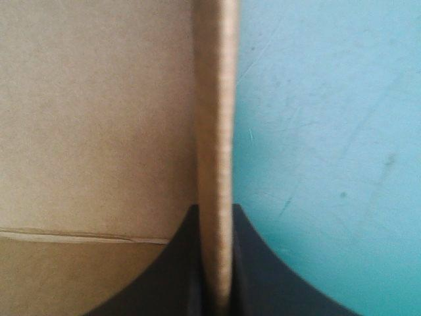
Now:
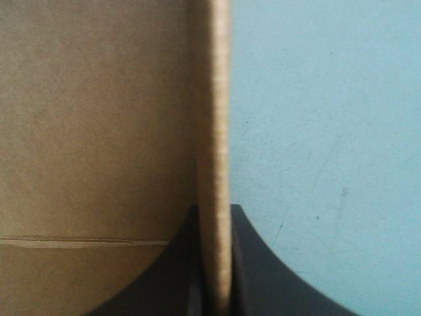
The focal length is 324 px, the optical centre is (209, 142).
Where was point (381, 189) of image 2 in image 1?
out of view
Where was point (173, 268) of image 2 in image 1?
on the gripper
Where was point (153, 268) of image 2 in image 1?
on the gripper
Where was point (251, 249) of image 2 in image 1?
on the gripper
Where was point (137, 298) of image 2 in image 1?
on the gripper
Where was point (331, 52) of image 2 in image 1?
out of view
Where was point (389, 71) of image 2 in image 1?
out of view
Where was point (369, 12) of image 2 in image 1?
out of view
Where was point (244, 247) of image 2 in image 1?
on the gripper
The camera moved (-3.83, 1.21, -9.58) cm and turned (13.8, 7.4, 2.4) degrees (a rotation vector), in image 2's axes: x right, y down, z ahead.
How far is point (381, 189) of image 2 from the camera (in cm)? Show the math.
Match in image 1: out of view, so can't triangulate
Depth ≈ 31.0 cm
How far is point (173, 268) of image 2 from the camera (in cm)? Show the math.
Match in image 1: it moves with the camera, so can't triangulate
Depth ≈ 7.8 cm
